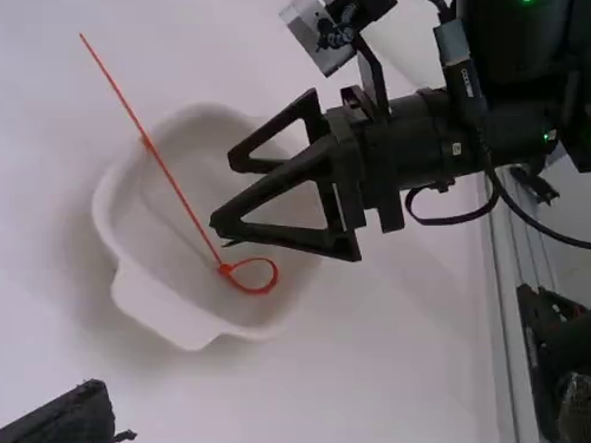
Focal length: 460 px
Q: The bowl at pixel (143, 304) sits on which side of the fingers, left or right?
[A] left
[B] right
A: A
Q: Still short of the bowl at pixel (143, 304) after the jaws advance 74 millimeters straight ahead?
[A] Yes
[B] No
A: A
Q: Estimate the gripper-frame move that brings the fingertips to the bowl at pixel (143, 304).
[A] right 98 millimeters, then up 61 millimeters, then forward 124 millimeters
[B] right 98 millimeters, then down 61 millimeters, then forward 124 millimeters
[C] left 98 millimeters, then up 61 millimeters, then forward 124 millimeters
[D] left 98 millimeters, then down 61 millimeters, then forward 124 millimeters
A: D
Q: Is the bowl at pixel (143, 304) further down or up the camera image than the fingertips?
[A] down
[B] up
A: B
